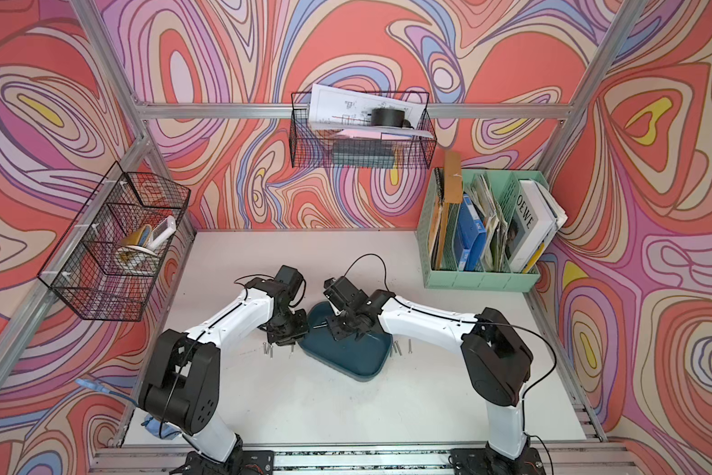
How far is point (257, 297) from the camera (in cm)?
61.7
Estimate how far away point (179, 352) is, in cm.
50.2
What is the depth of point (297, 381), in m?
0.889
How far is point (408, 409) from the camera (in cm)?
83.5
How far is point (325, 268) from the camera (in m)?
1.263
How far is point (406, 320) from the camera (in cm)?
59.7
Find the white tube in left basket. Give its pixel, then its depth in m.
(161, 233), 0.756 m
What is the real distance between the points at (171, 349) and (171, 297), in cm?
68.6
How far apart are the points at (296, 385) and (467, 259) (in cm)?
61.1
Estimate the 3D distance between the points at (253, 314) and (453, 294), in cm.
70.6
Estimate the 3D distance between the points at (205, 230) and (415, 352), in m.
0.866
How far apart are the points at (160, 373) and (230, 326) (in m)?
0.114
